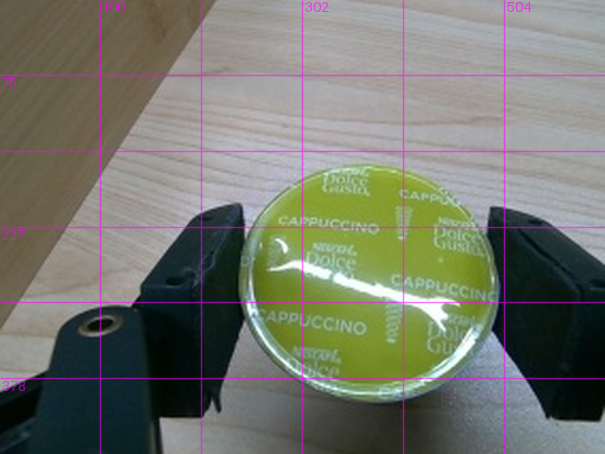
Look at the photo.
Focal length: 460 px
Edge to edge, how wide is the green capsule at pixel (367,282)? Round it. Somewhere near 5 cm.
